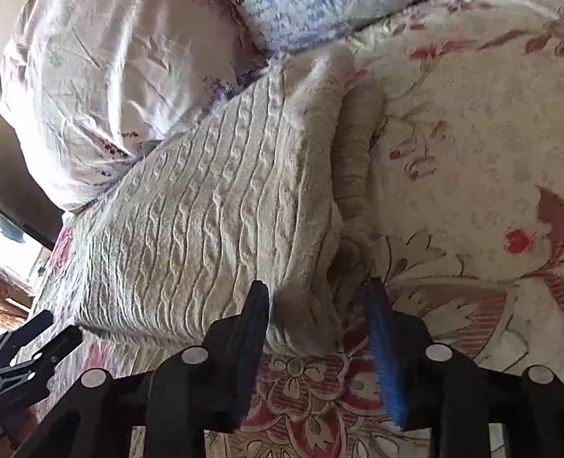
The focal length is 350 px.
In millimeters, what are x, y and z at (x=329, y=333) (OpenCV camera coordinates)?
(18, 41, 128)

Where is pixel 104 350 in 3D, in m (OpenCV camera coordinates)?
(-0.155, 0.107, 0.258)

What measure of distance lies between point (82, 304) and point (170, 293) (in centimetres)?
11.9

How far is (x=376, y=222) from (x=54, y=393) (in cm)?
39.5

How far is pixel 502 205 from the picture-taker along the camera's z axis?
12.5 centimetres

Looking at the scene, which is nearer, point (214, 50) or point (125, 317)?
point (125, 317)

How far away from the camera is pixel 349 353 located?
0.454 feet

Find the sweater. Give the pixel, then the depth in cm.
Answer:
(217, 201), 17.5 cm

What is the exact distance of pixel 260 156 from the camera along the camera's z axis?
173mm

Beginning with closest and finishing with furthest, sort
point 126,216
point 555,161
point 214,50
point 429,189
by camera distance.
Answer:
point 555,161 < point 429,189 < point 126,216 < point 214,50

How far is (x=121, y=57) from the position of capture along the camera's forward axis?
0.313 m

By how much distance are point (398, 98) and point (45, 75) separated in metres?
0.427

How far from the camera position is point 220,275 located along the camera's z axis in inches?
5.94

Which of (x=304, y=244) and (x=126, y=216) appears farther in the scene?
(x=126, y=216)

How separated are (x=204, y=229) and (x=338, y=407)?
0.105 m

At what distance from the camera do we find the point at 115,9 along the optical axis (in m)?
0.277

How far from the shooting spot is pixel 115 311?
0.194 metres

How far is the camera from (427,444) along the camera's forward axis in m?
0.097
